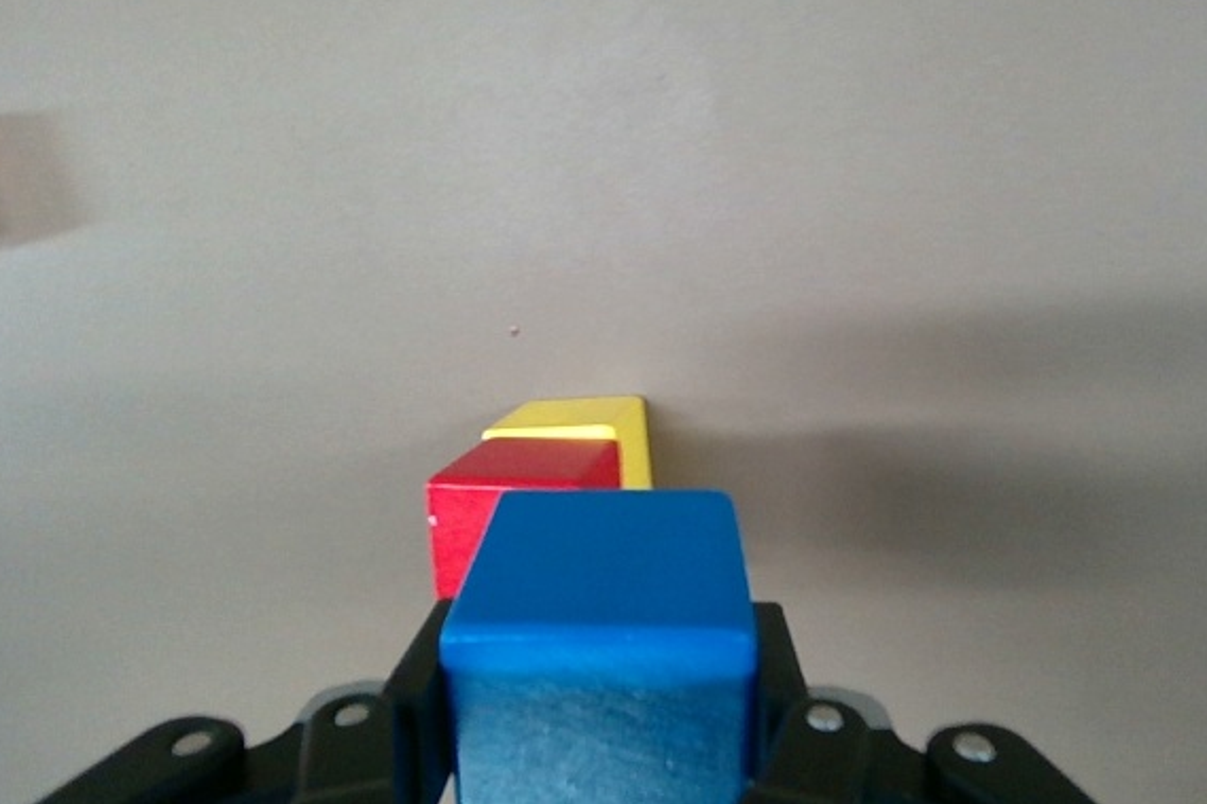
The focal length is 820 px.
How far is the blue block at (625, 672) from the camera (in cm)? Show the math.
True span ≈ 4.6 cm
Opposite edges: (448, 672), (754, 672)
Apparent span = 754 − 448 = 306 px
Distance = focal length × true span ÷ apparent span = 820 × 4.6 ÷ 306 = 12.3 cm
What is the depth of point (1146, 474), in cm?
30.2
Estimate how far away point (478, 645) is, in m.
0.123
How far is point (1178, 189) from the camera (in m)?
0.284
